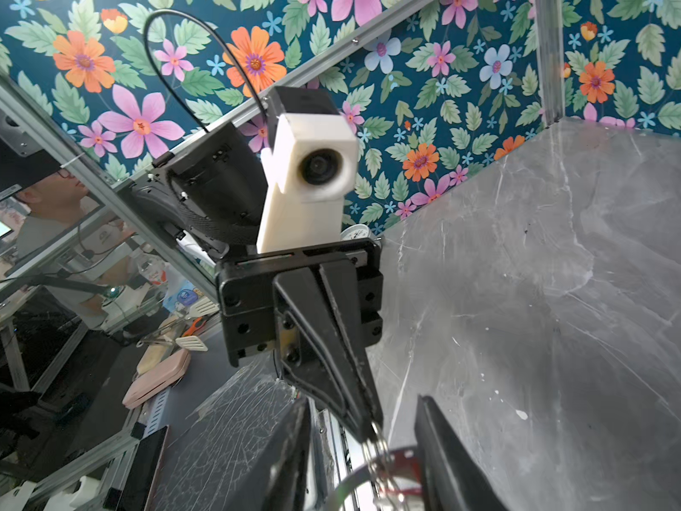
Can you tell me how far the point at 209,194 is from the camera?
0.206m

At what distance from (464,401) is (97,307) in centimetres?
137.0

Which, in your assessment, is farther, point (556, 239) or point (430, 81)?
point (430, 81)

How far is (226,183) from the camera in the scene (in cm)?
20.5

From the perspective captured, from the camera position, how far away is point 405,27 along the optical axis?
601mm

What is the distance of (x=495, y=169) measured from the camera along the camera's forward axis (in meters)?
0.689

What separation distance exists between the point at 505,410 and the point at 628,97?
663 millimetres

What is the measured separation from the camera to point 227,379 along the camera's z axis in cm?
65.3

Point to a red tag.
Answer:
[414,471]

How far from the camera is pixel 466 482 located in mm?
64

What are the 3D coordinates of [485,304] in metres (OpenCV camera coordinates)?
(0.243, 0.076, 0.463)

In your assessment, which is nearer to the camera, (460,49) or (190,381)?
(460,49)

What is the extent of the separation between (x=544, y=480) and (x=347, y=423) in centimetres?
31.6

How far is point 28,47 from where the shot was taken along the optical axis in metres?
0.522

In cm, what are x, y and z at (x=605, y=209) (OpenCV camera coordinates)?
(46.0, -7.4, 46.1)

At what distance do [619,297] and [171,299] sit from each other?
3.218 feet

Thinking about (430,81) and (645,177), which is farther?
(430,81)

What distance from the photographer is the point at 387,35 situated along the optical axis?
60.2 centimetres
